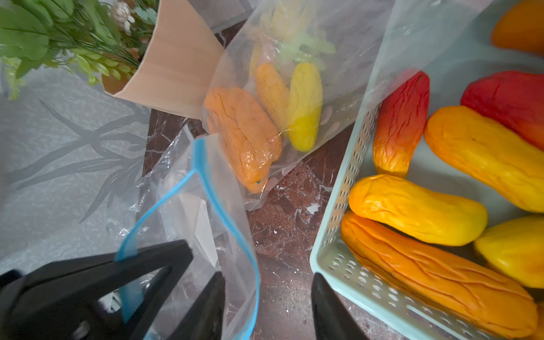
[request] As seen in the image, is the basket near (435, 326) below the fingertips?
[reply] Yes
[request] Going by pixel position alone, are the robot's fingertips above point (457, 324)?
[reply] Yes
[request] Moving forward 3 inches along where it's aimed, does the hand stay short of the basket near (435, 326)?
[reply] No
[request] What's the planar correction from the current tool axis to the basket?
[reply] 6.2 inches to the right, 4.5 inches down
